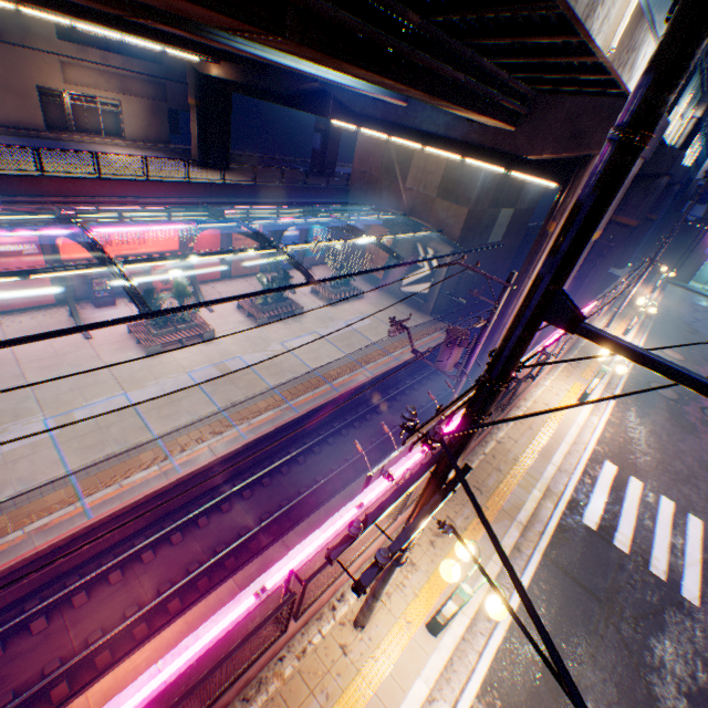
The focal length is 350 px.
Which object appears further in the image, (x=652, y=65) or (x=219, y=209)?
(x=219, y=209)

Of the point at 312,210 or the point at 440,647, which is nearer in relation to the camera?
the point at 440,647

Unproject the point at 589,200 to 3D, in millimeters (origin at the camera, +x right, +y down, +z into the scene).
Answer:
(1457, -949, 2193)

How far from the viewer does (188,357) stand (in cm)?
1988

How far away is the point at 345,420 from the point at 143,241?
17.0 metres

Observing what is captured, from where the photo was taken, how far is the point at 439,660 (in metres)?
5.86

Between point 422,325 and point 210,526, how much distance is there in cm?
2115

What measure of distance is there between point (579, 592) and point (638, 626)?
1.16 m

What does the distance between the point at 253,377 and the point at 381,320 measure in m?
12.5

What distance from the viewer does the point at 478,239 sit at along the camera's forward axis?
99.5 feet

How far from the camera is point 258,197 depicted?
26812mm

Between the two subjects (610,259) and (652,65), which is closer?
(652,65)

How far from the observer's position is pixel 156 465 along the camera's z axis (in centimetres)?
1422

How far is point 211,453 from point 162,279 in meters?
14.4

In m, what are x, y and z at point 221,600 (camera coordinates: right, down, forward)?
(-4.11, 7.65, 11.01)

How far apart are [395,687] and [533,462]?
22.3 feet

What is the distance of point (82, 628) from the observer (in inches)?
422

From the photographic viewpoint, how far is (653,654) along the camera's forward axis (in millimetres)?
6840

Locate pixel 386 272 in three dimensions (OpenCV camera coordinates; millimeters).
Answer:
(3034, -7558, 32906)

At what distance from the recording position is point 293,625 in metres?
5.28

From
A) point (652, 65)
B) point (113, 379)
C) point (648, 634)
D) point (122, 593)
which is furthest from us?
point (113, 379)

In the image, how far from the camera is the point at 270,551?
1248cm

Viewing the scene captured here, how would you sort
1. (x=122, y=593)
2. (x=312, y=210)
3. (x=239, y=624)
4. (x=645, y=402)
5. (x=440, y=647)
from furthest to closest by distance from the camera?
(x=312, y=210) > (x=645, y=402) > (x=122, y=593) > (x=440, y=647) > (x=239, y=624)
